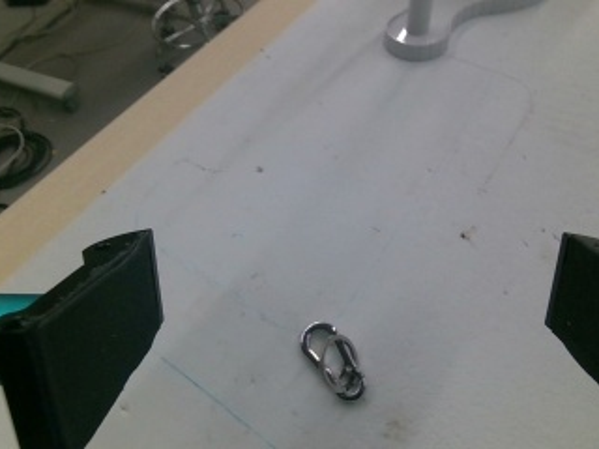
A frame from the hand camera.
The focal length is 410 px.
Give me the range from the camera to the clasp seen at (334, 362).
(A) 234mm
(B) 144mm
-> A
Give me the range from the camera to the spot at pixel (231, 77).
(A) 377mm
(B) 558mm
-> A
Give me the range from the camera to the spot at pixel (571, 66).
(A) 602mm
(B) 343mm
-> B
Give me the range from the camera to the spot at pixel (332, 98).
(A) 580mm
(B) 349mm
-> B
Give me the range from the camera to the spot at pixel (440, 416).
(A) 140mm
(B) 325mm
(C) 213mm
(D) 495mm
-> C
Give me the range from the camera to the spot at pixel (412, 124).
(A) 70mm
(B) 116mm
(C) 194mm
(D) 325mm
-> D
